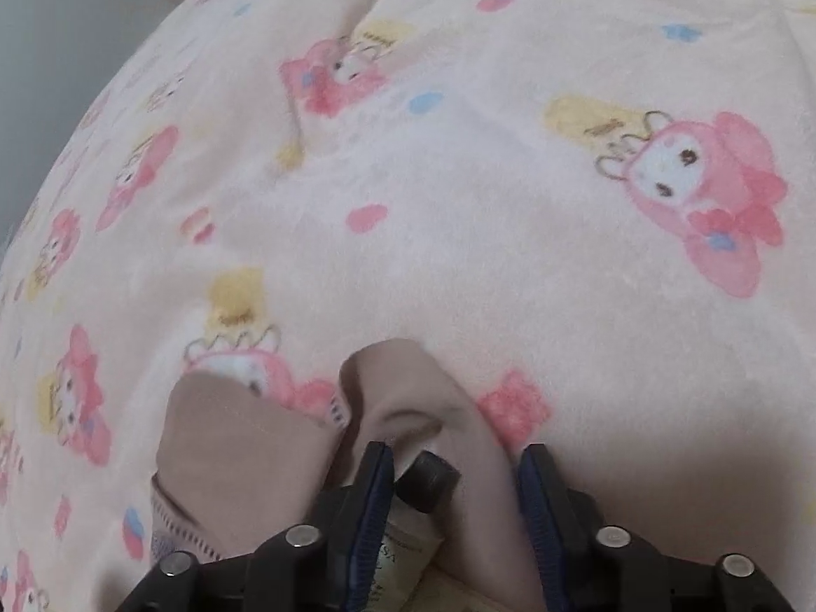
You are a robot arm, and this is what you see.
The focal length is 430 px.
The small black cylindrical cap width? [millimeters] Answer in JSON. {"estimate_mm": 15}
